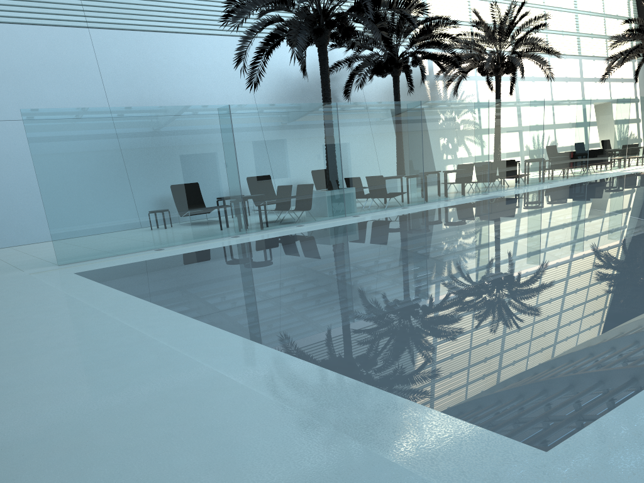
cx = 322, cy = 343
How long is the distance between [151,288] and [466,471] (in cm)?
575

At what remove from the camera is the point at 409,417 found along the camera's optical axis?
290 cm

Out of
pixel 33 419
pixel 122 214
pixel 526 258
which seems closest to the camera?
pixel 33 419

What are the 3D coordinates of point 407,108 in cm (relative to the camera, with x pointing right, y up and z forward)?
(221, 608, 1419)

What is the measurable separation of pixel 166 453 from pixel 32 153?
28.7ft

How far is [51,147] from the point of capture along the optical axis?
31.3 ft

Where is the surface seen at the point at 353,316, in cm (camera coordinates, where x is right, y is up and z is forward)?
(28, 25, 498)

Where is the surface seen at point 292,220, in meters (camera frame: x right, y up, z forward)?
(-0.70, 2.86, 12.76)

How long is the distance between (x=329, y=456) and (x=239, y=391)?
104cm

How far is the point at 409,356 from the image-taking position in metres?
3.82

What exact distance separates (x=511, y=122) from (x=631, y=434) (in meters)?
16.6

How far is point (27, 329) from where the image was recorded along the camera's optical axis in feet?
18.0

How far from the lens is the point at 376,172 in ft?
45.9

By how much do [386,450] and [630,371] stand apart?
1.69 meters

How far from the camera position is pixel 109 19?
53.1ft

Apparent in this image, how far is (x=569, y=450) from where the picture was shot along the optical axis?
2457 millimetres

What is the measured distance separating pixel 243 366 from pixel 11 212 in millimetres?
13746

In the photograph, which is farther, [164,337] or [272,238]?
[272,238]

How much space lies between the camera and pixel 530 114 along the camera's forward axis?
56.6ft

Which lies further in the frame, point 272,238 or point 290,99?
point 290,99

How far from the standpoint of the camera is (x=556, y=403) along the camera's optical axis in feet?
9.60

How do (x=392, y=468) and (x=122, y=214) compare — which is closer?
(x=392, y=468)

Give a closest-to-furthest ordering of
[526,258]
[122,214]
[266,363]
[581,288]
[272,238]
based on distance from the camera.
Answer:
1. [266,363]
2. [581,288]
3. [526,258]
4. [122,214]
5. [272,238]
